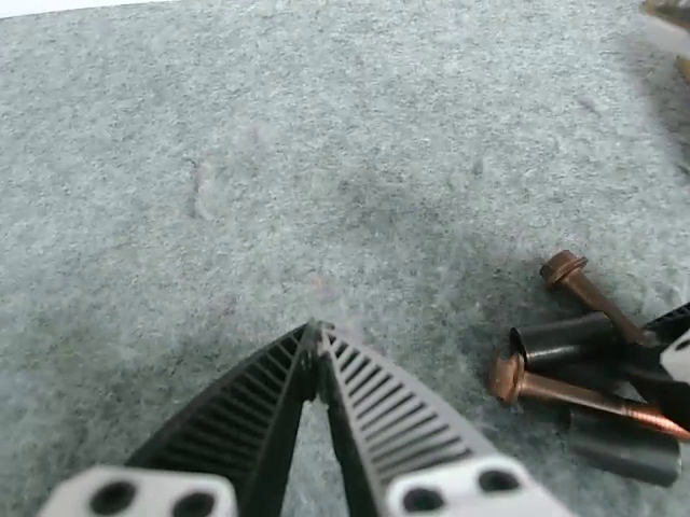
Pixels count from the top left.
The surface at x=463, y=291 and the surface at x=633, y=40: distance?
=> About 21.2 cm.
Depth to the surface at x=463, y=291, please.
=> It's 20.9 cm away.
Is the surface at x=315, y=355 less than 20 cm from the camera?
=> yes
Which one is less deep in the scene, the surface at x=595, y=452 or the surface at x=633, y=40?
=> The nearer one is the surface at x=595, y=452.
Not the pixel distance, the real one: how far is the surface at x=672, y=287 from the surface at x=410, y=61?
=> Close to 19.4 cm.
